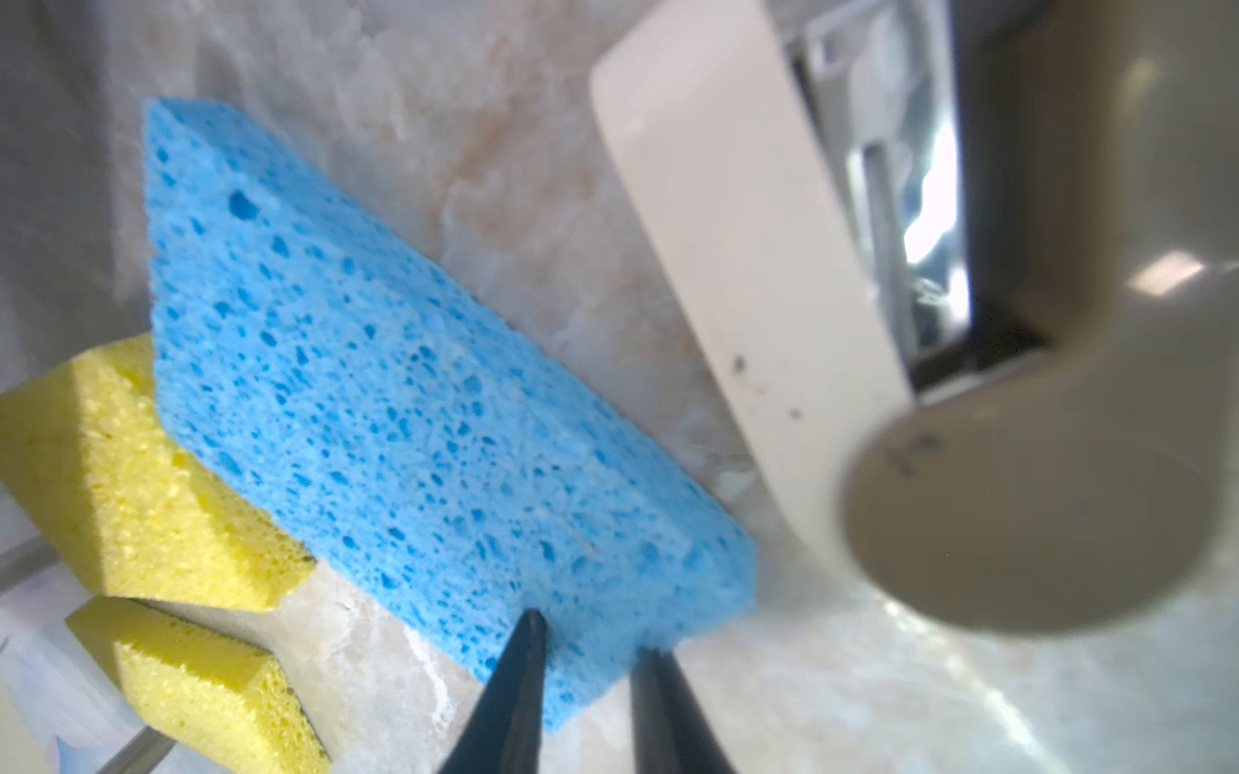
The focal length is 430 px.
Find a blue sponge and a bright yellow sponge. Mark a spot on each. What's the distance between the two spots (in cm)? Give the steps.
Blue sponge: at (389, 420), depth: about 7.5 cm
Bright yellow sponge: at (204, 686), depth: about 17.2 cm
Difference across the image: about 16.0 cm
Depth difference = 17.2 - 7.5 = 9.7 cm
Total distance = sqrt(difference across the image^2 + depth difference^2) = sqrt(16.0^2 + 9.7^2) = 18.7 cm
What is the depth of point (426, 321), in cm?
6.6
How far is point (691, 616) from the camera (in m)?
0.071
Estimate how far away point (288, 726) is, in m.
0.186
